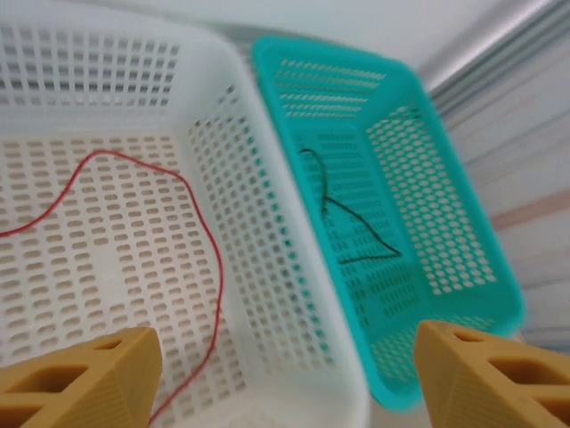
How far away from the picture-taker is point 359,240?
44.2 centimetres

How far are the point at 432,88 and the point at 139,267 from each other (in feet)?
1.978

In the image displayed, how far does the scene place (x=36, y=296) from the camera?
25.1 cm

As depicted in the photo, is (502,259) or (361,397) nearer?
(361,397)

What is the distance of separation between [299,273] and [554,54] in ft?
1.779

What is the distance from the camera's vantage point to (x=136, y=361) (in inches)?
3.21

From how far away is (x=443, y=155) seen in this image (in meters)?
0.442

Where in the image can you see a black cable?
[359, 218]

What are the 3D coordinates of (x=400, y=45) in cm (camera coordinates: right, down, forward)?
(18.8, -26.4, 54.6)

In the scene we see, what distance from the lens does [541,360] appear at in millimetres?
68

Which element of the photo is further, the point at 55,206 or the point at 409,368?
the point at 409,368

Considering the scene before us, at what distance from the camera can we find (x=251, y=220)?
30.3 centimetres

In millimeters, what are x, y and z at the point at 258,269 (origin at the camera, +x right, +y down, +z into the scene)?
(-20, 50, 301)

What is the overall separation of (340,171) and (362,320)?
194 millimetres

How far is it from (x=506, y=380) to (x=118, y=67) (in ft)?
1.059

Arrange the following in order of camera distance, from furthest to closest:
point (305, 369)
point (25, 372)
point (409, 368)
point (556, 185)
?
point (556, 185)
point (409, 368)
point (305, 369)
point (25, 372)

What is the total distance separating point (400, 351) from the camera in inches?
13.44

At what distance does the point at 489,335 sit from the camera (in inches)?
3.09
